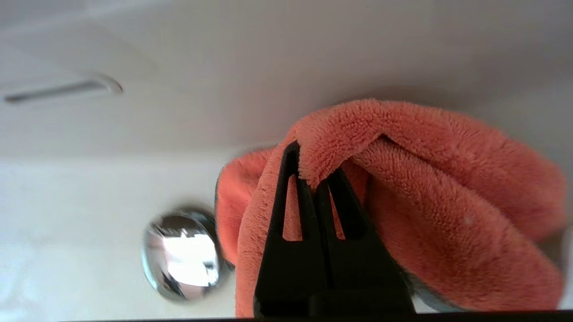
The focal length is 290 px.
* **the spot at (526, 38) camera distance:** 11.3 centimeters
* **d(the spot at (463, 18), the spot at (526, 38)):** 2.5 centimeters
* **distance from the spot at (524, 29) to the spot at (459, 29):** 2.3 centimeters
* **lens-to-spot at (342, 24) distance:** 12.8 centimeters
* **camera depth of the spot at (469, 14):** 11.5 centimeters
